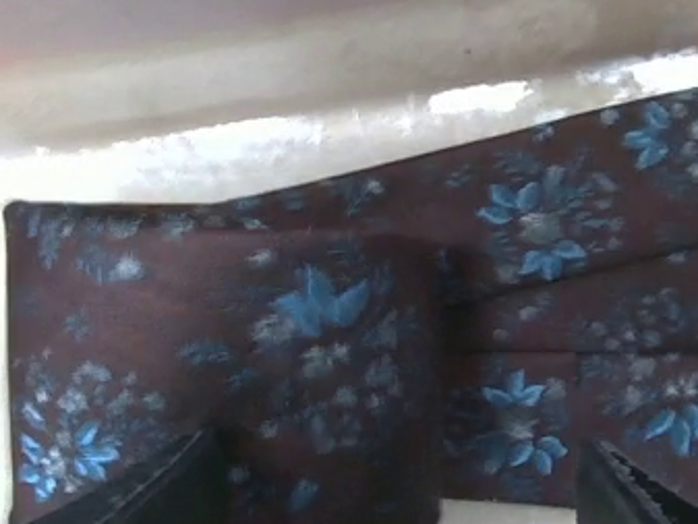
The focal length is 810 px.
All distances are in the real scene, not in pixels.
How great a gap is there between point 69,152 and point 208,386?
0.288 feet

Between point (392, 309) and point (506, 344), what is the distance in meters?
0.05

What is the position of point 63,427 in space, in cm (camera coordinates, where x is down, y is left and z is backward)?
(3.0, 5.1, -15.0)

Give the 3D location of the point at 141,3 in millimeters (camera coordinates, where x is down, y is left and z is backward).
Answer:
(-45, 36, -150)

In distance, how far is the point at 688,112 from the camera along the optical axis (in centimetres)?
17.6

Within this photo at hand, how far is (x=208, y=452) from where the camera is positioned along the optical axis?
0.14 meters

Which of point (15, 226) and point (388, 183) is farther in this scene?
point (388, 183)

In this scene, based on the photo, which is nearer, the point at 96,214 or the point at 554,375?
the point at 96,214

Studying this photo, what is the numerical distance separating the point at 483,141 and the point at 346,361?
7.0cm

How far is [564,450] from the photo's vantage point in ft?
0.60

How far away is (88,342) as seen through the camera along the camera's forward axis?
0.15 meters

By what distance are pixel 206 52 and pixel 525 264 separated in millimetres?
89

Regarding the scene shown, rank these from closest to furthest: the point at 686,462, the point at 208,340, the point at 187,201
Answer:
the point at 208,340 < the point at 686,462 < the point at 187,201

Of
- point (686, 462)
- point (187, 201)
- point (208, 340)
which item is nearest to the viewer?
point (208, 340)

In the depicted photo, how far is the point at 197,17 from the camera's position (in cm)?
17.4

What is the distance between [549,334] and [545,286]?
0.037 ft

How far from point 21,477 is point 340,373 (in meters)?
0.06

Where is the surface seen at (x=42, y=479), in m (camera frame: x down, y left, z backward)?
(0.041, 0.056, -0.153)

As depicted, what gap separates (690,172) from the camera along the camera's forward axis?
0.17 meters

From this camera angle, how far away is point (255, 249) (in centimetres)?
13.8

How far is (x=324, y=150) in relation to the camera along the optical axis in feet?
0.64

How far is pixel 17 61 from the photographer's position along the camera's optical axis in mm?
198
